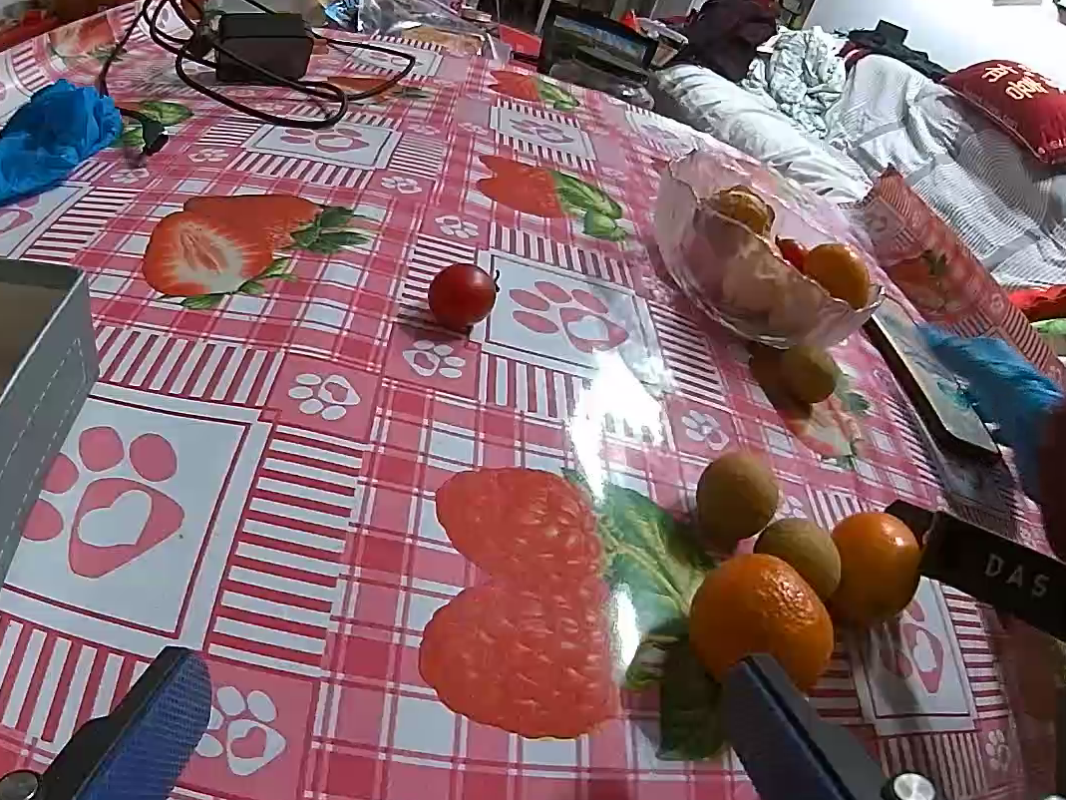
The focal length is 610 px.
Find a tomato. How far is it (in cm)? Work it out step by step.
Location: (462, 291)
Opposite edges: (438, 273), (484, 319)
Size in pixels = √((484 - 438)² + (319 - 273)²) = 65 px
Physical size ≈ 2.1 cm
Distance from the camera = focal length · physical size / size in pixels = 610 · 2.1 / 65 = 19.7 cm
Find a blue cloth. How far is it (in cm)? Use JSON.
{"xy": [69, 121], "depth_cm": 20.6}
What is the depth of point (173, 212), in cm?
20.9
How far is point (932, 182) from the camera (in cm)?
130.5
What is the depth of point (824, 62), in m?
1.741
